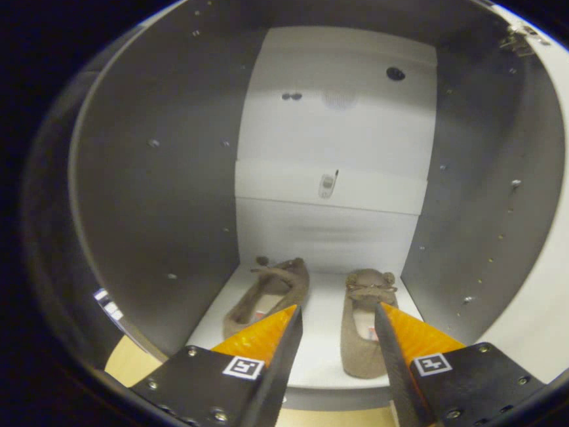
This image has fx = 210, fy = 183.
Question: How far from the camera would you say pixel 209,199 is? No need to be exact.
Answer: Looks like 30 cm.

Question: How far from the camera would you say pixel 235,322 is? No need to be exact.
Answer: Looks like 20 cm.

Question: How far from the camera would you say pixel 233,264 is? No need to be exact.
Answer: Looks like 40 cm.

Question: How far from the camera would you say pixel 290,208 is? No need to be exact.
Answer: Looks like 38 cm.

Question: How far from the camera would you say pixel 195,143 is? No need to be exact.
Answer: Looks like 24 cm.

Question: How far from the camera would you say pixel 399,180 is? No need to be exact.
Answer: Looks like 33 cm.

